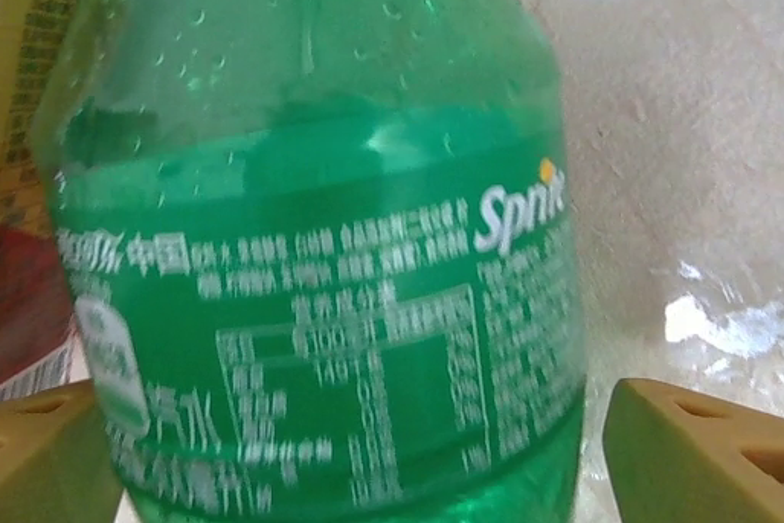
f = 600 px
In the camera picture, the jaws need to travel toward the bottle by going up.
